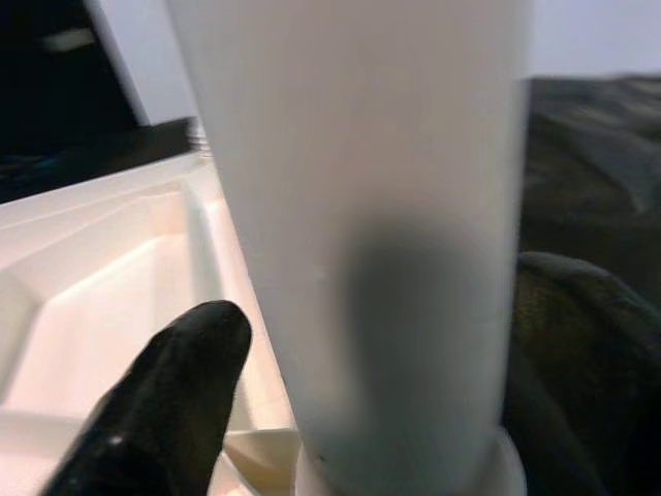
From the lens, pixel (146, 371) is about 2.7 inches away.
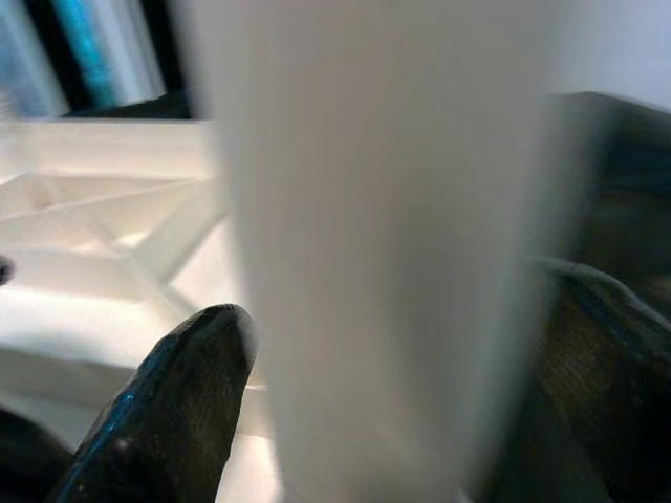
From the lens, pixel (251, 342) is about 3.7 inches away.
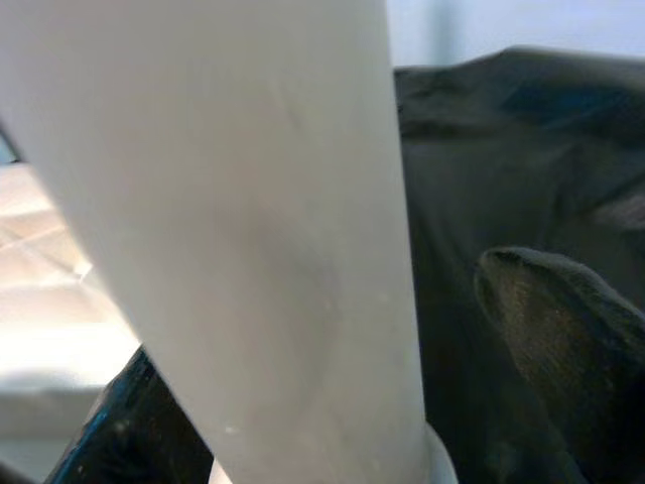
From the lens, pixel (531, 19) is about 14.2 inches away.
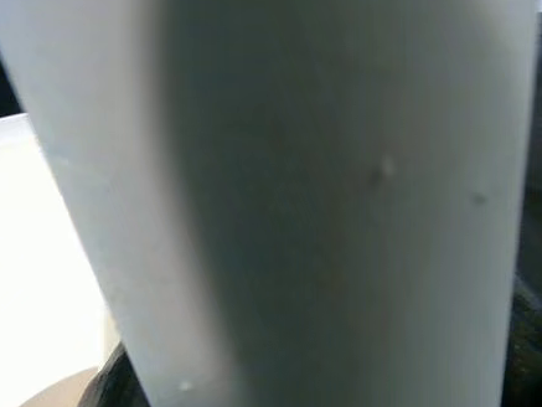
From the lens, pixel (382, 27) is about 1.9 inches away.
